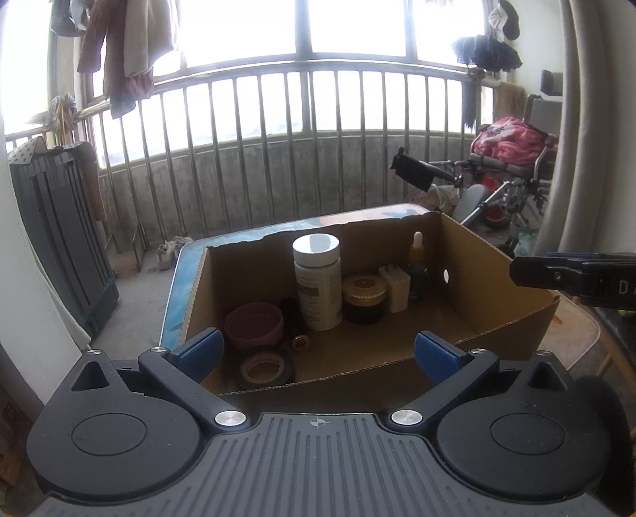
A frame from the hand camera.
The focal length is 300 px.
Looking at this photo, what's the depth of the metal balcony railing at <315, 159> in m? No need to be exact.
1.76 meters.
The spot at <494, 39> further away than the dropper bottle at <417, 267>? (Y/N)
Y.
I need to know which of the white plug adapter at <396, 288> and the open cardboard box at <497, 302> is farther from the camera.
The white plug adapter.
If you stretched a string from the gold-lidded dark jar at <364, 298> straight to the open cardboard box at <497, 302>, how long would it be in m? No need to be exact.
0.15 meters.
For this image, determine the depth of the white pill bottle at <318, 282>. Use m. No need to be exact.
0.32 meters.
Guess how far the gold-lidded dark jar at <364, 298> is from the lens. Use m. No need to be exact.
0.34 meters.
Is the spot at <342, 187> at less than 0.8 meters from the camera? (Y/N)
N.
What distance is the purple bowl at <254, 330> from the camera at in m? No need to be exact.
0.34 meters.
